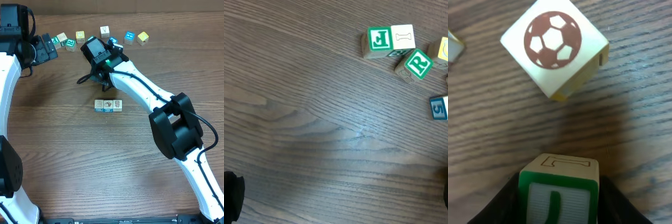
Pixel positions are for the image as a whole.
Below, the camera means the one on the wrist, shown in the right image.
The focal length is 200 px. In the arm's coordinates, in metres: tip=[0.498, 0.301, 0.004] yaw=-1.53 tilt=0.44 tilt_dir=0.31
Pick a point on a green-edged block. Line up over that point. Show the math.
Green-edged block: pixel (559, 170)
Going straight down, the gripper lands at: (567, 185)
Offset right in the image ≈ -0.001 m
Offset up in the image ≈ 0.012 m
Image right, in the arm's axes = (cos(yaw), sin(yaw)) = (cos(-1.53), sin(-1.53)) = (0.041, -0.999)
Image up, in the arm's axes = (-sin(yaw), cos(yaw)) = (0.999, 0.041)
Move = offset right × image right + offset up × image up = -0.001 × (0.041, -0.999) + 0.012 × (0.999, 0.041) = (0.012, 0.001) m
Target = tip + move = (0.498, 0.301) + (0.012, 0.001) = (0.510, 0.302) m
Length of the move = √(0.012² + 0.001²) = 0.012 m
Lined up already (within 0.02 m)? 0.012 < 0.02, so yes
